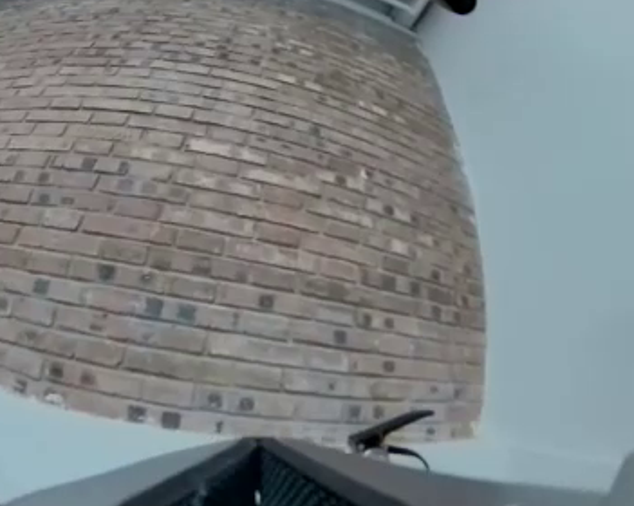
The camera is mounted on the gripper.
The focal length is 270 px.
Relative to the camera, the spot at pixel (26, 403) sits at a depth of 0.285 m.
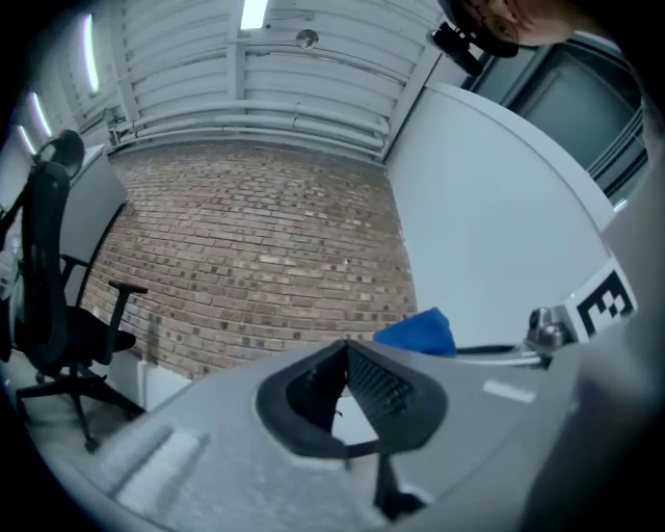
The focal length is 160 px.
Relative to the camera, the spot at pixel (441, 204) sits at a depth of 0.857 m.
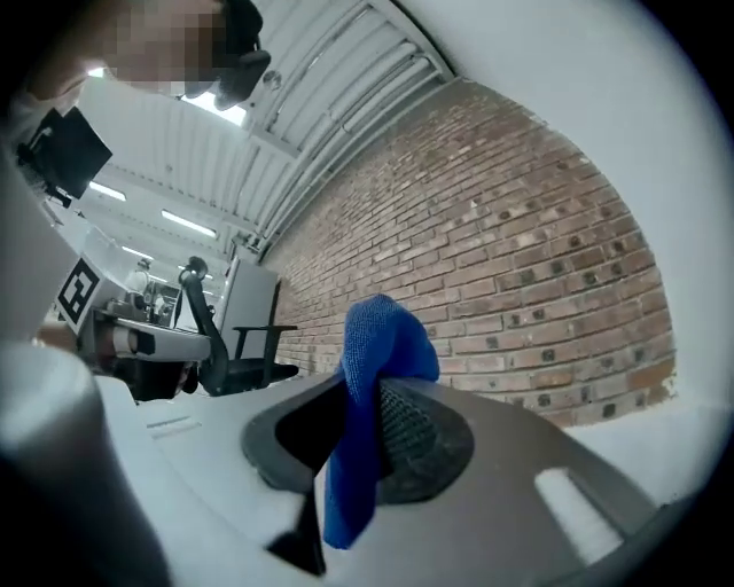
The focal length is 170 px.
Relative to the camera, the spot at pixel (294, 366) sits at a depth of 1.009 m.
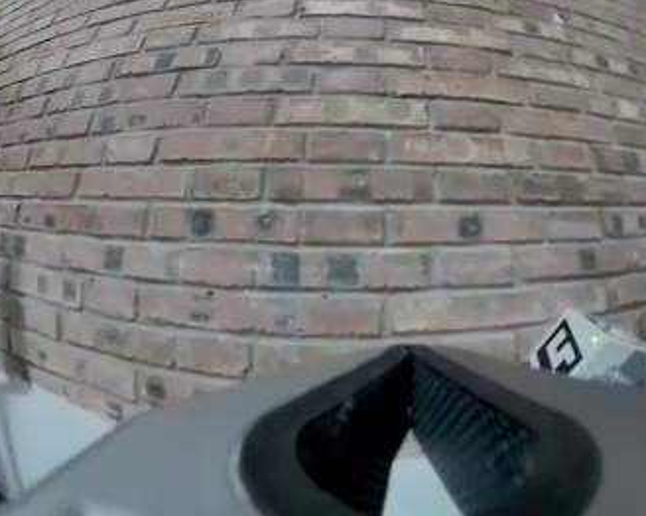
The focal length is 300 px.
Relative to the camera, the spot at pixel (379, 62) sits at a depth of 0.389 m.
